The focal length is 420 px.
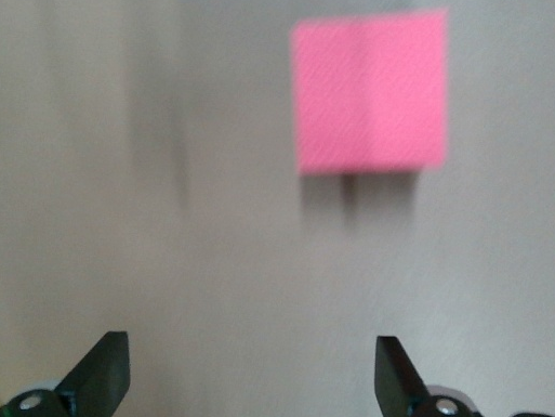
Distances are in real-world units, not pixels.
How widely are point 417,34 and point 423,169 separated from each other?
8.3cm

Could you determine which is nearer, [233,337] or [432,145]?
[432,145]

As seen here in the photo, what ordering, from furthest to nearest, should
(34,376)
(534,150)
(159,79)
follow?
(34,376) > (159,79) > (534,150)

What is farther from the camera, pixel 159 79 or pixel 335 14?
pixel 159 79

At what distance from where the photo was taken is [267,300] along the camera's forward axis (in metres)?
0.252

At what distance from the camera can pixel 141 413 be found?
27.9cm

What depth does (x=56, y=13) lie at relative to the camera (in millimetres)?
255

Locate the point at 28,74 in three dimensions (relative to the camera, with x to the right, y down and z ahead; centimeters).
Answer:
(-15.9, -8.6, 26.4)

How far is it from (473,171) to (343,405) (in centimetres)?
15.4

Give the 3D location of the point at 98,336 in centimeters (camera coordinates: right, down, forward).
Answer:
(-11.8, 8.4, 27.8)

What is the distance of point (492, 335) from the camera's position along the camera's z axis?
0.753 ft

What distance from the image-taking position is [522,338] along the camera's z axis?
8.93 inches

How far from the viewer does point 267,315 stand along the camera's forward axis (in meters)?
0.253

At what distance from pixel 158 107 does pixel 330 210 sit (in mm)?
119

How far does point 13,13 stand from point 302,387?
294 millimetres

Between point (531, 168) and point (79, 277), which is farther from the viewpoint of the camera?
point (79, 277)

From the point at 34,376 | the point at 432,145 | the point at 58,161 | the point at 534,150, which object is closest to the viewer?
the point at 432,145

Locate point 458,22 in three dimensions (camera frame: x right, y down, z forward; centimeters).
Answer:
(9.3, -9.6, 21.3)

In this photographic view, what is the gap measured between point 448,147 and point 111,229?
20.6 centimetres

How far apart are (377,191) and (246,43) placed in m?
0.111

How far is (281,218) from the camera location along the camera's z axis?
244 millimetres

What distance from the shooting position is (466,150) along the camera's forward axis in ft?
0.722

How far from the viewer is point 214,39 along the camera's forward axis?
0.238 meters
